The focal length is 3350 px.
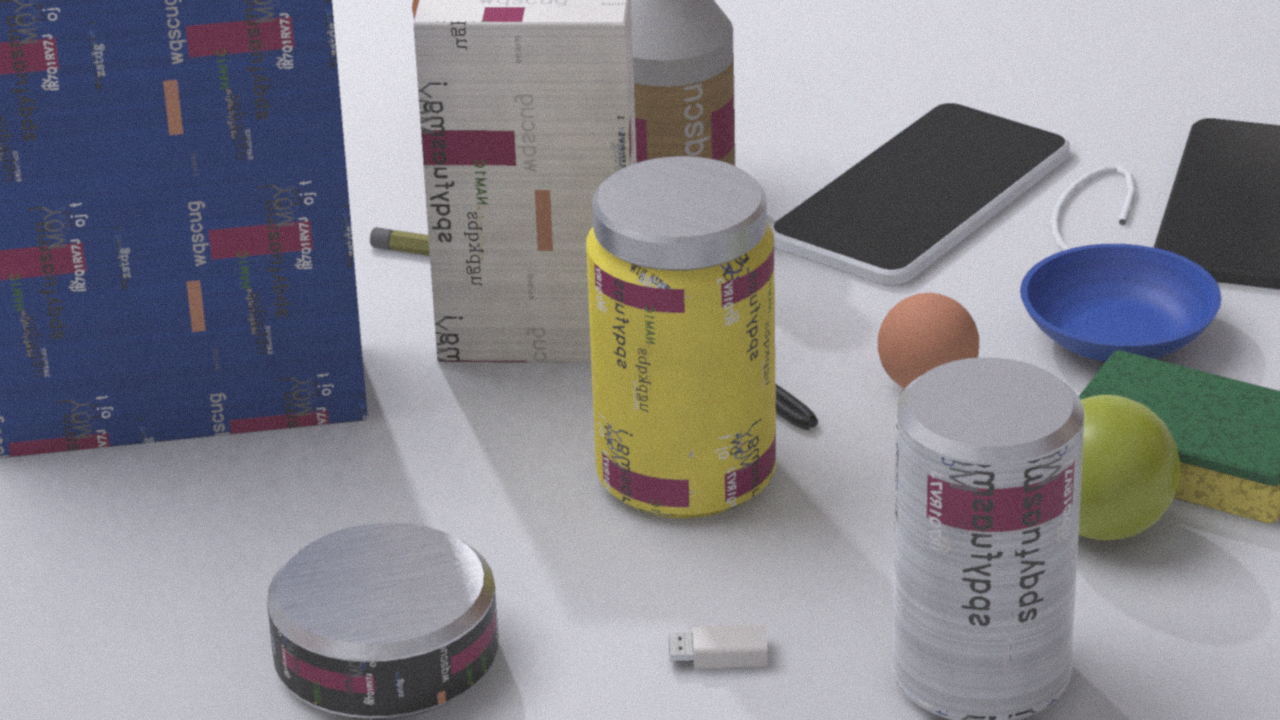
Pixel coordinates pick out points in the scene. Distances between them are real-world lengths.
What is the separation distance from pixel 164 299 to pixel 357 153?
0.263 m

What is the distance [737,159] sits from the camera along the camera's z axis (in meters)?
1.590

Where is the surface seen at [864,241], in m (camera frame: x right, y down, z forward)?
(0.101, -0.053, 1.505)

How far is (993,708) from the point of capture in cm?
121.2

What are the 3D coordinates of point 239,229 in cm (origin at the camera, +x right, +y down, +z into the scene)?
(-16.1, -5.3, 134.9)

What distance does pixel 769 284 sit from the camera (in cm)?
130.2

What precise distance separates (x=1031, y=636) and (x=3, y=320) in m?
0.442

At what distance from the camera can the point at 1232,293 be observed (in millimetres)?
1474

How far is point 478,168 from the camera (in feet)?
4.564

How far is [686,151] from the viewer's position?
150.7cm

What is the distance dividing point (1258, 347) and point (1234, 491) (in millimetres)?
130

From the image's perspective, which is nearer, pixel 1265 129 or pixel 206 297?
pixel 206 297

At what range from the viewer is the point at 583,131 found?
1379 millimetres

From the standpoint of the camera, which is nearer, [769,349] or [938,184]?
[769,349]

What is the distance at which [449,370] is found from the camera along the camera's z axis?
143.8 cm

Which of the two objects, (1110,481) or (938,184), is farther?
(938,184)

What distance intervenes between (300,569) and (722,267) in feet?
0.646

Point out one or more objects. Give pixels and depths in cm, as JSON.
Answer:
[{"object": "box", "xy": [519, 166], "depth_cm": 139.0}, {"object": "sponge", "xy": [1207, 431], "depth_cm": 133.7}]
